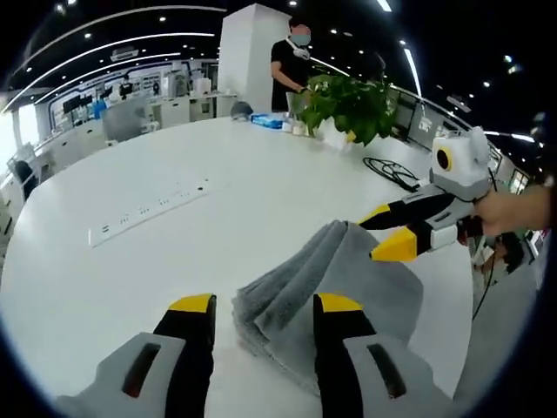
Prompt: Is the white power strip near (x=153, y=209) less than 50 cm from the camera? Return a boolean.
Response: True

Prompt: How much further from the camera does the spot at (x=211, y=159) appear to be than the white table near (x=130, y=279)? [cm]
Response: 26.9 cm

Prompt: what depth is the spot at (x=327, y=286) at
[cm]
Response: 17.7 cm

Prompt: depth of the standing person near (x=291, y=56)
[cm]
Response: 109.3 cm

